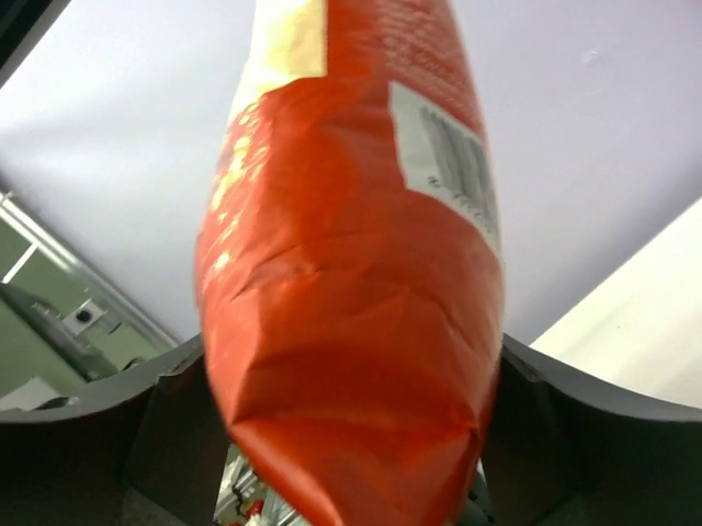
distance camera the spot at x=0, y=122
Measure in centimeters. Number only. 72.1
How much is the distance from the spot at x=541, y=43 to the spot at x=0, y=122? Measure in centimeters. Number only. 89.8
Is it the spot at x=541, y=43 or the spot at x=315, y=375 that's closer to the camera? spot at x=315, y=375
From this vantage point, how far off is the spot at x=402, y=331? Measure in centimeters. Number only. 7.4
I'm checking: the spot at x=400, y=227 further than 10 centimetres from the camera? No.
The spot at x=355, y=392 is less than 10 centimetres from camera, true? Yes.
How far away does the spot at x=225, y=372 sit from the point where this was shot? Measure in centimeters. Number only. 7.3
